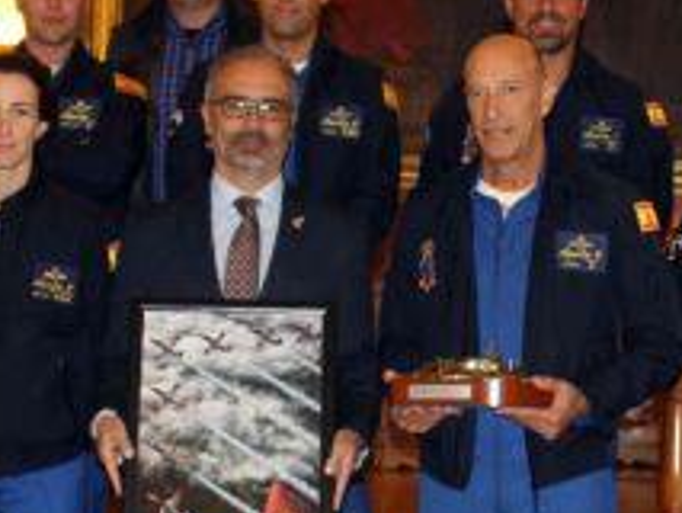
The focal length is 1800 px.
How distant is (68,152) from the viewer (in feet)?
14.8

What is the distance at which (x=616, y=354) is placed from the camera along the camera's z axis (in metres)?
3.71

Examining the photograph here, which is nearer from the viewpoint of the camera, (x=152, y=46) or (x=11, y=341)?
(x=11, y=341)

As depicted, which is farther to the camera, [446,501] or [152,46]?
[152,46]

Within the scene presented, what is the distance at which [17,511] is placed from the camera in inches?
152

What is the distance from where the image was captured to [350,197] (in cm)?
442

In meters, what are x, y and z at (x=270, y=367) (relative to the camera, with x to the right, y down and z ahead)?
(-0.14, 0.22, 3.61)

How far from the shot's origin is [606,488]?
3.65 metres

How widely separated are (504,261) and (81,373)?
939mm

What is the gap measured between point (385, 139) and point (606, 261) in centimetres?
98

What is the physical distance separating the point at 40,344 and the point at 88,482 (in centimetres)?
33

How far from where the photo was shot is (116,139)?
14.9ft

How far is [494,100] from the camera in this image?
3587mm

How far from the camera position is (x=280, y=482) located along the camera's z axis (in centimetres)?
359

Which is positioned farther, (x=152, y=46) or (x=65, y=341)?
(x=152, y=46)

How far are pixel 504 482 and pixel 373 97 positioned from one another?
1.24 metres

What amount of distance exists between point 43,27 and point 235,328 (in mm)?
1302

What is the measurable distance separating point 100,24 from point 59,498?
7462 mm

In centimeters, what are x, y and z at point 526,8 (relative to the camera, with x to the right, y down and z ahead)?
(44, -59, 430)

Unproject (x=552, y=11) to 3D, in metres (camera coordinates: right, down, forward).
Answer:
(0.50, -0.58, 4.29)

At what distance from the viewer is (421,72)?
10.7 metres
